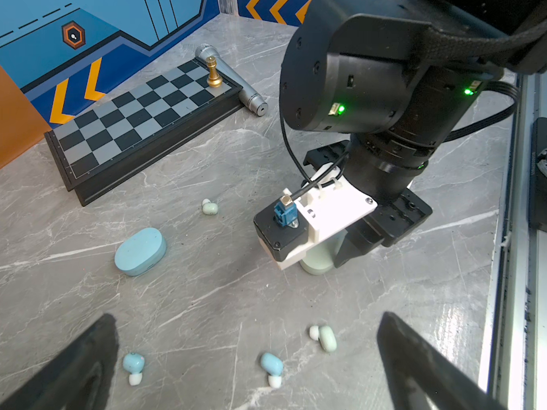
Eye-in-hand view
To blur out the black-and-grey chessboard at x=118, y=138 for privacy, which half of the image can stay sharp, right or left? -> right
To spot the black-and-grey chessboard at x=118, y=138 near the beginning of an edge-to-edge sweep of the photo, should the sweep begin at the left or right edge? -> left
